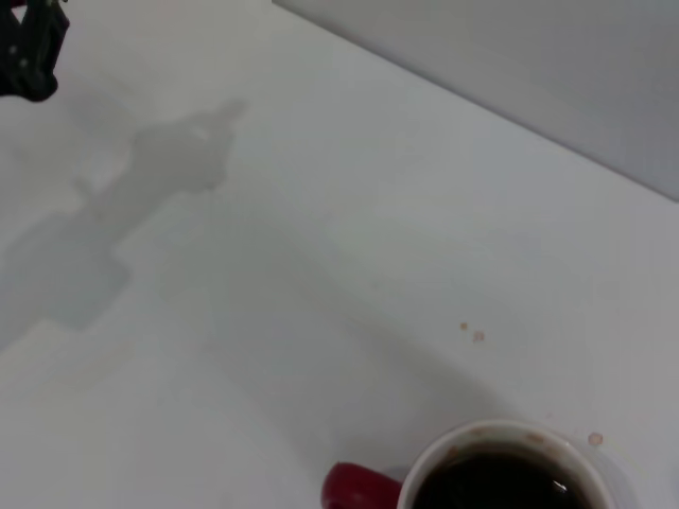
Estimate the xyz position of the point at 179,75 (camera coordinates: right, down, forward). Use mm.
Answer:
(-134, -144, 518)

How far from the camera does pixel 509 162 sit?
425 mm

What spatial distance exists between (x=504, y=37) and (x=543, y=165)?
0.282 feet

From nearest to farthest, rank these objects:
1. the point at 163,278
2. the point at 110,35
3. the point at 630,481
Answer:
the point at 630,481 < the point at 163,278 < the point at 110,35

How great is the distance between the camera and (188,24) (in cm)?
55.4

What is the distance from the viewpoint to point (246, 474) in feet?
1.095

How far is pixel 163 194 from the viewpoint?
0.450 m

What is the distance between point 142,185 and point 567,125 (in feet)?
0.948

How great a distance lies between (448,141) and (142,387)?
0.252 m

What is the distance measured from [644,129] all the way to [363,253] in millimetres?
176

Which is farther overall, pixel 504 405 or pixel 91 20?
pixel 91 20

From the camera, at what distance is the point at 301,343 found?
371 millimetres

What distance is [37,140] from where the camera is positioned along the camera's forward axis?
49.7 cm

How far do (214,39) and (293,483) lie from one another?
0.371m

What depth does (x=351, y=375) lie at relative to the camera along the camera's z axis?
35.6 cm

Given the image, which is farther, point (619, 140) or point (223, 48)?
point (223, 48)

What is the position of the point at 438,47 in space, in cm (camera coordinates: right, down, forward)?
(6.2, -14.2, 43.8)

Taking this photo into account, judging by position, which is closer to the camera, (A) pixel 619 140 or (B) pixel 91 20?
(A) pixel 619 140

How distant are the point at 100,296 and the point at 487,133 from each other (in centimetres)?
27.7

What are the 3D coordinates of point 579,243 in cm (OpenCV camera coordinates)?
(13.9, -0.8, 38.4)

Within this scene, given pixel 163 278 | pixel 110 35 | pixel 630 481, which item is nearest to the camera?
pixel 630 481

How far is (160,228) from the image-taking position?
0.433 m

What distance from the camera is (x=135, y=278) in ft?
1.353
